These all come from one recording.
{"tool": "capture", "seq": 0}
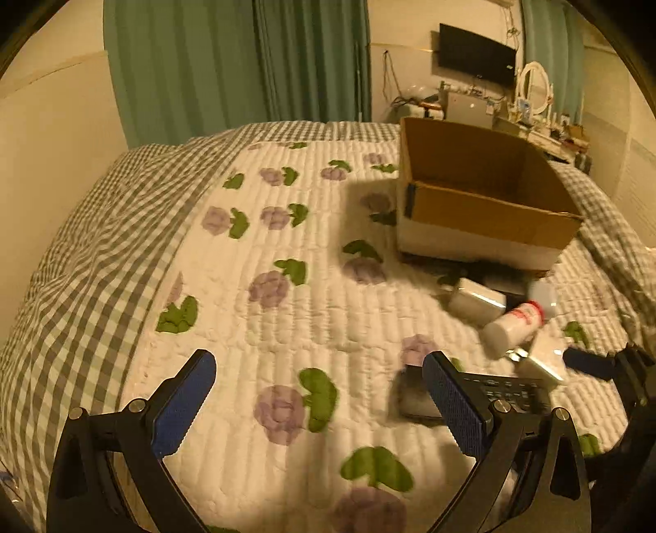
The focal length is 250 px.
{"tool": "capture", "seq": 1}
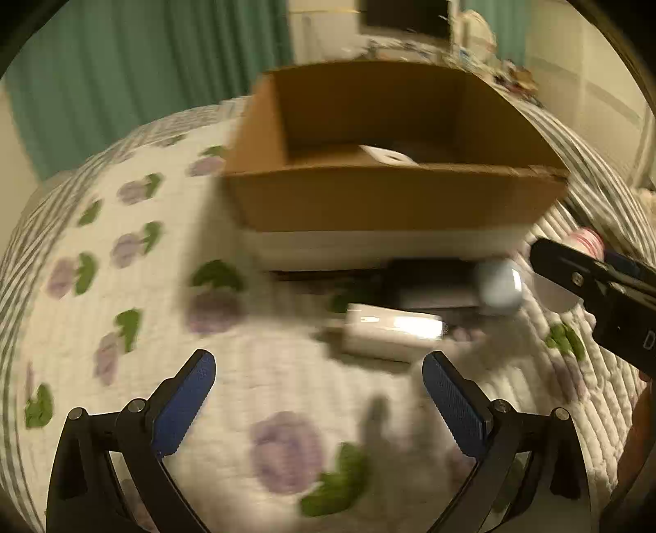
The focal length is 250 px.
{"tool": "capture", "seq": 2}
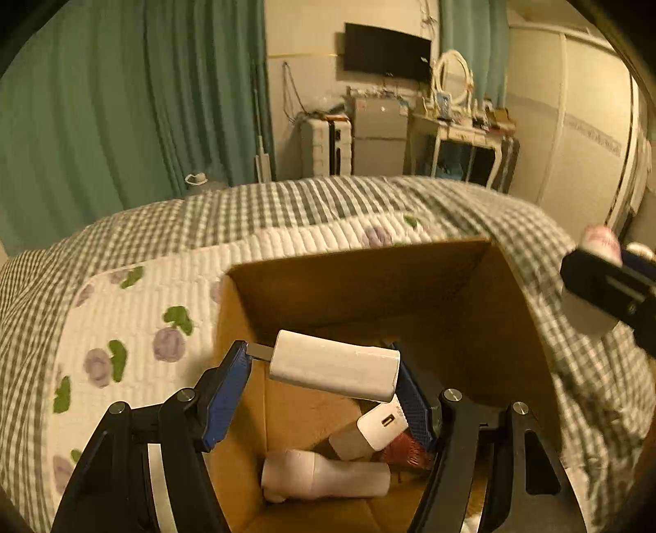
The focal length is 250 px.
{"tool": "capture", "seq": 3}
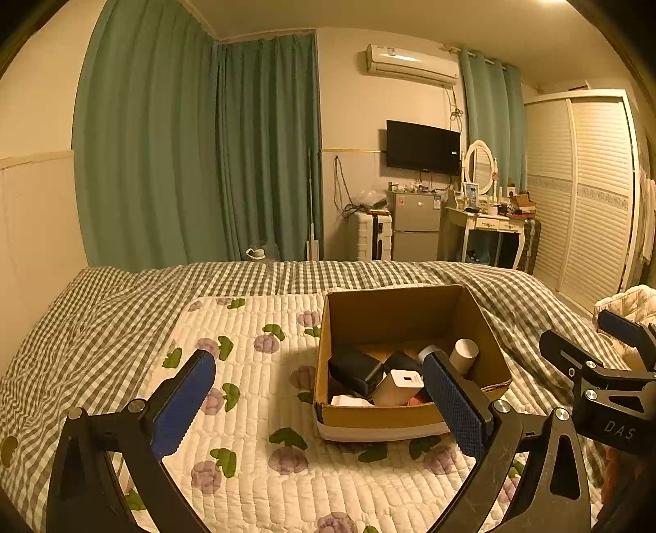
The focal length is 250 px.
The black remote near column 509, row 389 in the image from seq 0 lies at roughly 14 centimeters from the camera.
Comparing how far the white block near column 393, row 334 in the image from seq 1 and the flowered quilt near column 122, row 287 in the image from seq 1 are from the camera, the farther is the flowered quilt.
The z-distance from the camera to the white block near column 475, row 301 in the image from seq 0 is 20 centimeters.
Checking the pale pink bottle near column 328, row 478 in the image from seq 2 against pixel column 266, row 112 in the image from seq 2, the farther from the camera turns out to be pixel column 266, row 112 in the image from seq 2.
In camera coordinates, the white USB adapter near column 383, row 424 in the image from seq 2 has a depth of 15 centimeters.
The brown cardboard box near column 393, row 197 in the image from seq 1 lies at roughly 11 centimeters from the camera.
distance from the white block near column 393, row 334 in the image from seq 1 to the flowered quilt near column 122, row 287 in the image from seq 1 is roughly 22 centimeters
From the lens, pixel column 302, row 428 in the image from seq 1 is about 12 centimeters away.
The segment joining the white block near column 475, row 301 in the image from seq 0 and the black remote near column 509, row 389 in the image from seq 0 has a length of 9 centimeters.
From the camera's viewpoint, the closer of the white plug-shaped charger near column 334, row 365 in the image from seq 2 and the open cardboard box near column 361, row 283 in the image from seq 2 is the white plug-shaped charger.
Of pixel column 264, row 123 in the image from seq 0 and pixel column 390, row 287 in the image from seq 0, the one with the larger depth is pixel column 264, row 123 in the image from seq 0.
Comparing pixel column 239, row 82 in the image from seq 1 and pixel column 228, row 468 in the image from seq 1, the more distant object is pixel column 239, row 82 in the image from seq 1.
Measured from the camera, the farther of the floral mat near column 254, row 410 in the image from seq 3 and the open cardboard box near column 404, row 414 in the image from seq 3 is the floral mat.
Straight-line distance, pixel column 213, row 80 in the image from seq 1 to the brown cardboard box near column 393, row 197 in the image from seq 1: 223 centimeters.
